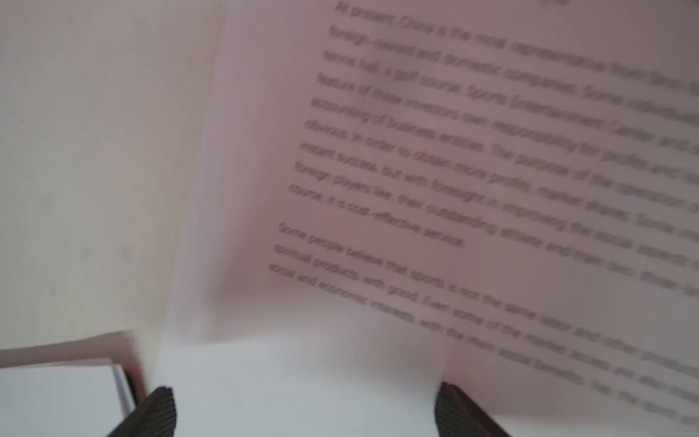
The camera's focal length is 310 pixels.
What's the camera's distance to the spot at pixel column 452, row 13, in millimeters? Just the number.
93
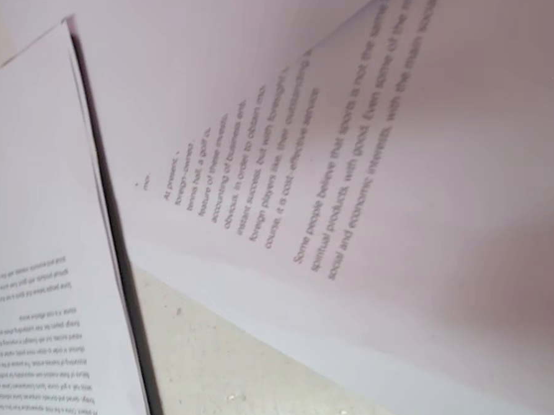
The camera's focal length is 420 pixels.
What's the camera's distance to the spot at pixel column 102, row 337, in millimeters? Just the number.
196
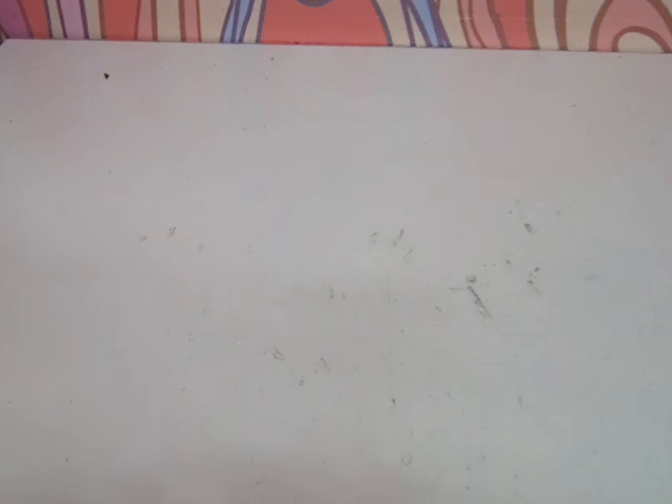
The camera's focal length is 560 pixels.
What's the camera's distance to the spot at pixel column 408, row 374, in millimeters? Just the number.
216
